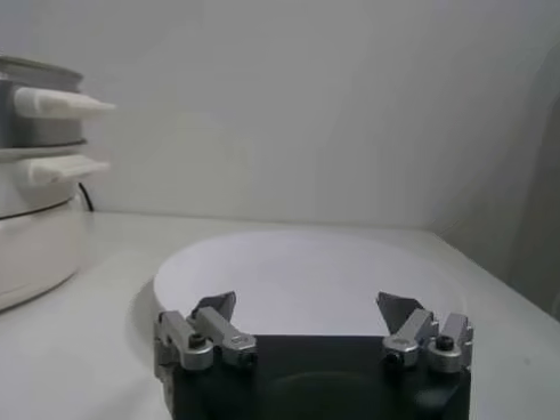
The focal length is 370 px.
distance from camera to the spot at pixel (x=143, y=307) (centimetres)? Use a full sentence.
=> The distance from the camera to the spot at pixel (x=143, y=307) is 37.1 centimetres.
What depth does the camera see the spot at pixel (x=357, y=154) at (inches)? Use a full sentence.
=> The spot at pixel (x=357, y=154) appears at a camera distance of 28.1 inches.
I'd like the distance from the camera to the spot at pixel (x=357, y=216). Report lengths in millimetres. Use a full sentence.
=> The distance between the lens and the spot at pixel (x=357, y=216) is 745 millimetres.
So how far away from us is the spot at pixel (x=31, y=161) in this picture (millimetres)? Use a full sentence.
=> The distance between the lens and the spot at pixel (x=31, y=161) is 332 millimetres.
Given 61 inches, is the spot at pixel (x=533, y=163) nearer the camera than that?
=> Yes.
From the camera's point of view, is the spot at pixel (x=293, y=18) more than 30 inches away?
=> No.
